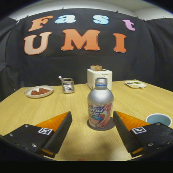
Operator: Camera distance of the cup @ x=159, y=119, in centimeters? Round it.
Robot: 14 cm
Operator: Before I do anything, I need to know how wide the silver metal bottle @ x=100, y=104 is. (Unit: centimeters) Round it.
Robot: 6 cm
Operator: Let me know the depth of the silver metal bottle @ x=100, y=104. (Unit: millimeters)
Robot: 189 mm
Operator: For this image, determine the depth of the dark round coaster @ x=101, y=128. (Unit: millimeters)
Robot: 223 mm
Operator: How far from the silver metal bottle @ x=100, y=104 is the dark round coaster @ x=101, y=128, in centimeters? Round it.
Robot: 10 cm
